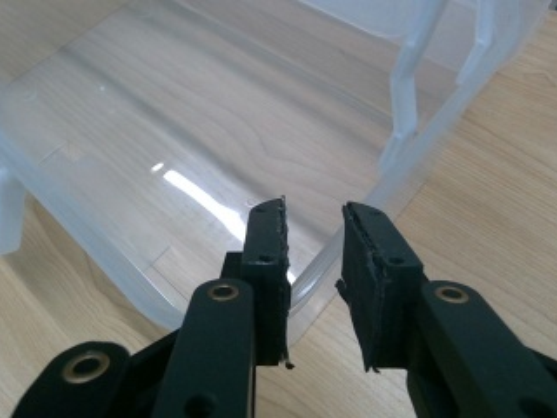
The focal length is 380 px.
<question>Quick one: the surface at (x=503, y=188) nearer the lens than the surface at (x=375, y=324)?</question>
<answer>no</answer>
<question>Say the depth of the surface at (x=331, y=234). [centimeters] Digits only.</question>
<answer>22.1</answer>
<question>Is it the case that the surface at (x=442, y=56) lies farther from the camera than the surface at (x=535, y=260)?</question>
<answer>yes</answer>
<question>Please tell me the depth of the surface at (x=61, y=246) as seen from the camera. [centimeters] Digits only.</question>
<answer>23.2</answer>
